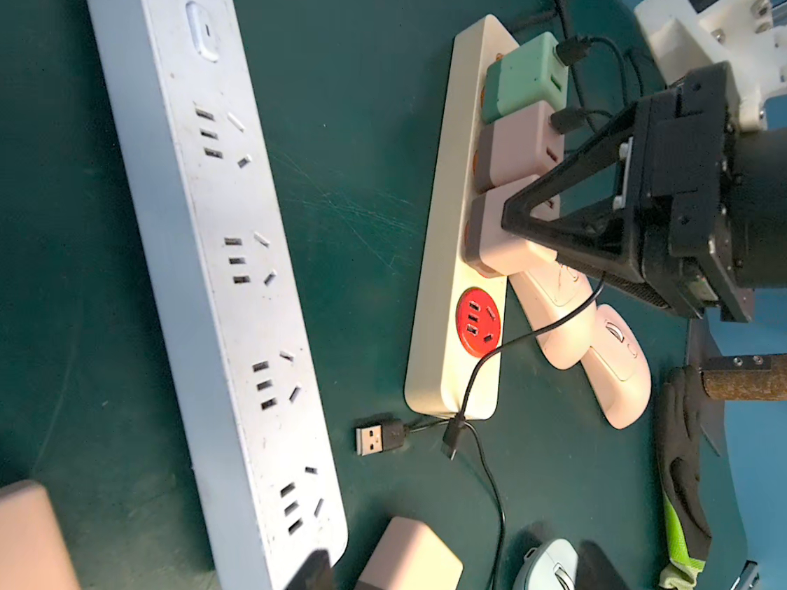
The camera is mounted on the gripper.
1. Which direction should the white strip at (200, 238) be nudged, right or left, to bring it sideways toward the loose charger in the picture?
right
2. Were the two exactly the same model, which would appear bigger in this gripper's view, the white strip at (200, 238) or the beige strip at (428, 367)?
the white strip
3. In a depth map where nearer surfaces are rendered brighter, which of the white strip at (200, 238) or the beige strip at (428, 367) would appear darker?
the beige strip
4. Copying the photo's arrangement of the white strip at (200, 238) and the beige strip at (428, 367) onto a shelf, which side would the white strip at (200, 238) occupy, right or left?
left
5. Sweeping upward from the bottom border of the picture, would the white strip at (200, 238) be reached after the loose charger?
yes
